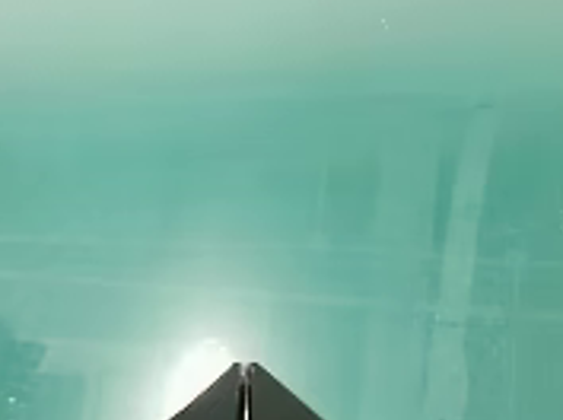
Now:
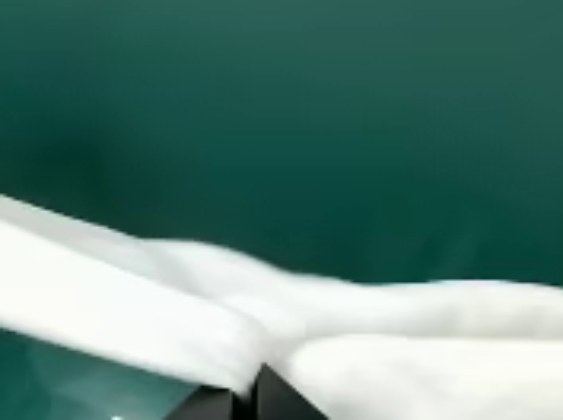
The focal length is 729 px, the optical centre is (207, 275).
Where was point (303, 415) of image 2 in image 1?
on the gripper
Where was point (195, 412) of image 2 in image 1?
on the gripper
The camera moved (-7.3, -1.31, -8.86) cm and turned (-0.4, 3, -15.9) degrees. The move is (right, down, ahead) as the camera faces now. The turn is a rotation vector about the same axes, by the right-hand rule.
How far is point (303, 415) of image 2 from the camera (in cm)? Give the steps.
In image 1: it moves with the camera, so can't triangulate
Depth: about 13.4 cm
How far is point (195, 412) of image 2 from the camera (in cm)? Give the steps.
In image 1: it moves with the camera, so can't triangulate
Depth: about 13.7 cm
